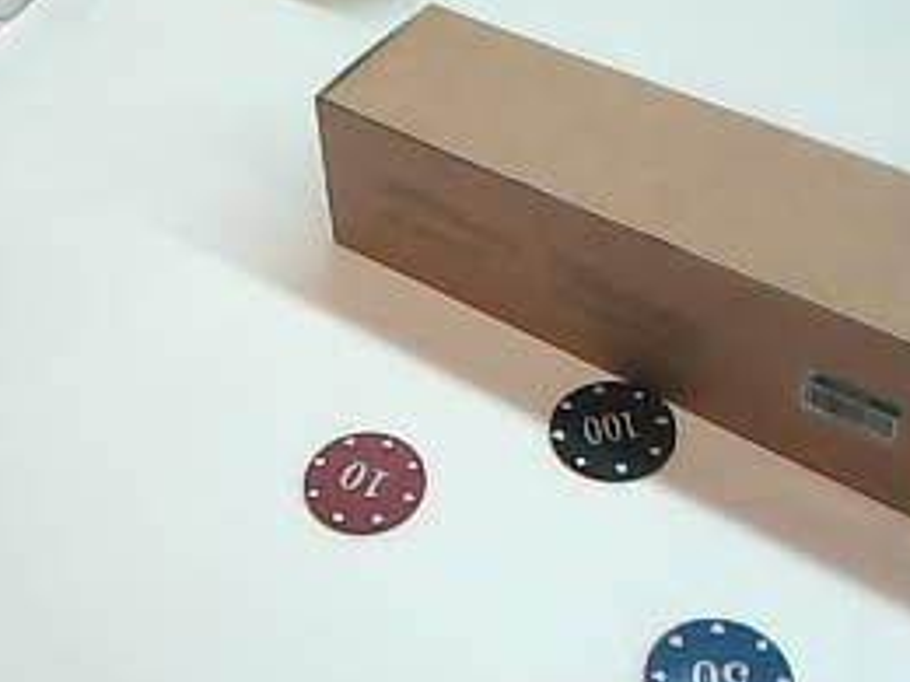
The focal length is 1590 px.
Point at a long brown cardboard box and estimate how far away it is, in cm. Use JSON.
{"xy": [806, 295], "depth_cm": 44.1}
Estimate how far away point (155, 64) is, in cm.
67.5
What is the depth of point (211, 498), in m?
0.51
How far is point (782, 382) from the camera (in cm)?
46.4
